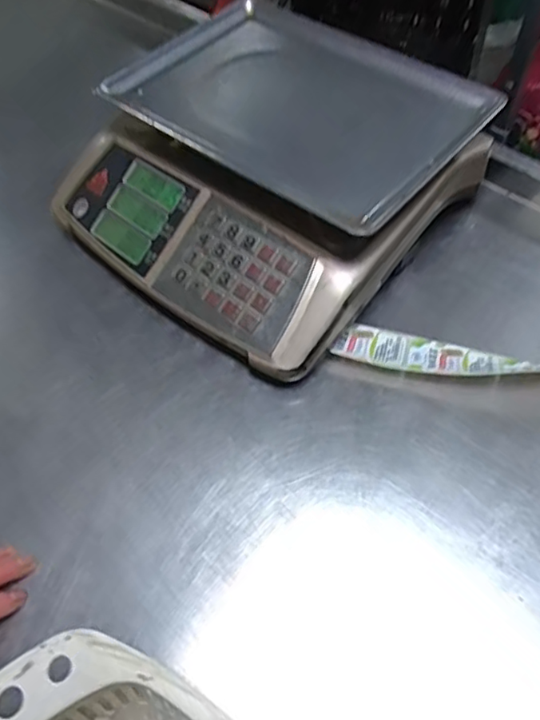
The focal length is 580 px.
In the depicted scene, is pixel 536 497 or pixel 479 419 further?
pixel 479 419

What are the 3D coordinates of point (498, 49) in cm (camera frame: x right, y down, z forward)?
(79.1, -107.8, 196.4)

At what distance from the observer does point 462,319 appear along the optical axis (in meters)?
0.571

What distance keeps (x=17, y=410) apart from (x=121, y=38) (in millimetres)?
974

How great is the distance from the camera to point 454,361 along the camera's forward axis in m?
0.519

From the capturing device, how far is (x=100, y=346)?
21.48 inches

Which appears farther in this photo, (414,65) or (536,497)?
(414,65)

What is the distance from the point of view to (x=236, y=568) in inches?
17.64

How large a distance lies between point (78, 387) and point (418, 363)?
0.997 ft

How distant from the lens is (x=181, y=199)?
1.808ft

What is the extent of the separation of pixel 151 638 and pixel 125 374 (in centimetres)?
21.6

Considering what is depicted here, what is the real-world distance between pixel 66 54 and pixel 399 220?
3.013ft

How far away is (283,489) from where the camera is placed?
0.472m

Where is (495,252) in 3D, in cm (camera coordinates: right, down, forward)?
(23.6, -11.2, 60.2)

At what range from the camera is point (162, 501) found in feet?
1.545

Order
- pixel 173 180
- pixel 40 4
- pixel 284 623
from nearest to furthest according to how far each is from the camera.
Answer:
1. pixel 284 623
2. pixel 173 180
3. pixel 40 4

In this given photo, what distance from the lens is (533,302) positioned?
0.573 m

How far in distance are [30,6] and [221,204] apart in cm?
84.2

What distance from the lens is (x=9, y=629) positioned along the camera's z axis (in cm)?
43.3

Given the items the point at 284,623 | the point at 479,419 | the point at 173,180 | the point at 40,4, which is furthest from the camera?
the point at 40,4

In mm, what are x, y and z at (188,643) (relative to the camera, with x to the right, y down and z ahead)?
(-57, 200, 423)

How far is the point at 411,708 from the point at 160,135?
0.533 m

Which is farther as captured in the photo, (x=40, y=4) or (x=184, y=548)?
(x=40, y=4)
